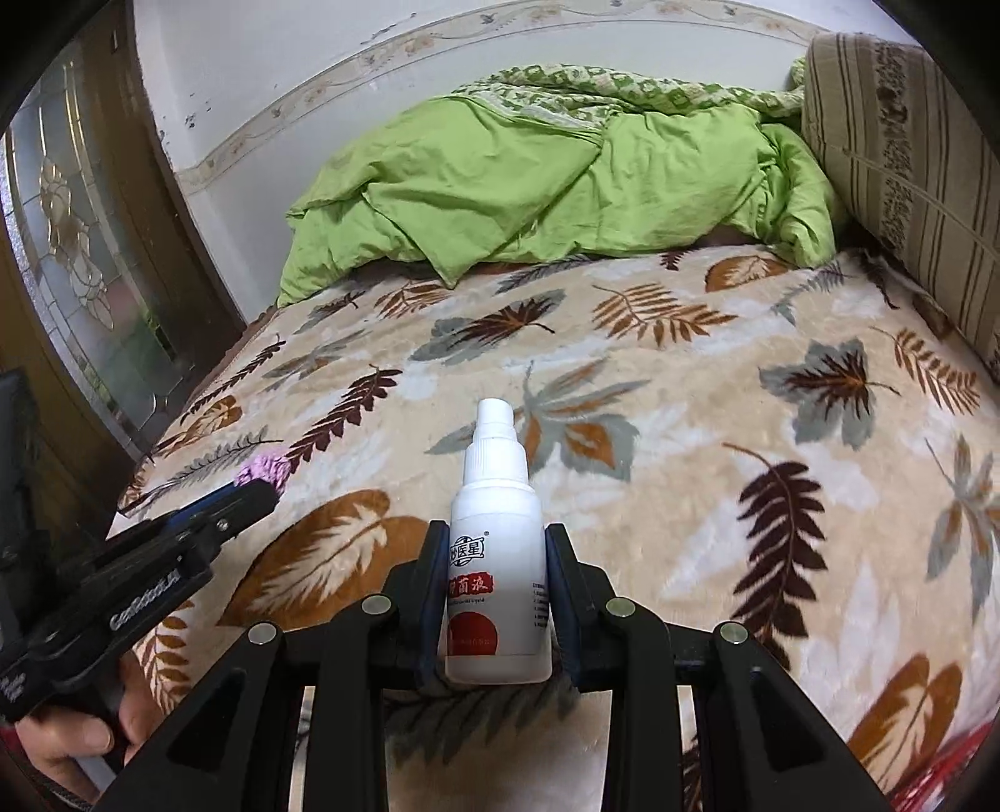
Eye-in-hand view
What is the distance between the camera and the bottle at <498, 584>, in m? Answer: approximately 0.097 meters
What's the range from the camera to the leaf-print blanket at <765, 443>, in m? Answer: approximately 0.216 meters
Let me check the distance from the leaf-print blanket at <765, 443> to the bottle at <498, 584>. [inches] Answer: approximately 8.8 inches
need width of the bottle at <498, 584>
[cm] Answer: approximately 2.7 centimeters
